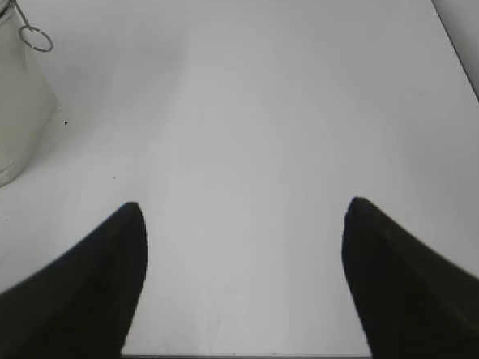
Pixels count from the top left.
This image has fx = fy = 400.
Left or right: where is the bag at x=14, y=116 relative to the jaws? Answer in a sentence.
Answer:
Aligning the TCP with the bag at x=14, y=116 requires a shift to the left.
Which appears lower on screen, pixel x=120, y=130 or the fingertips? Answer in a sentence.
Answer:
In the photo, the fingertips appear lower than pixel x=120, y=130.
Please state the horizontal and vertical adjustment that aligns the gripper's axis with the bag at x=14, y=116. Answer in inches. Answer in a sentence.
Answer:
Move the gripper 7.5 in to the left and 1.6 in down.
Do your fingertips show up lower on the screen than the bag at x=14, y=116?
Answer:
Yes.
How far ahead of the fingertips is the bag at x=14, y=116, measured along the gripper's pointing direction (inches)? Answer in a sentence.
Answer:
The fingertips would draw level with the bag at x=14, y=116 after a forward move of 8.8 in.
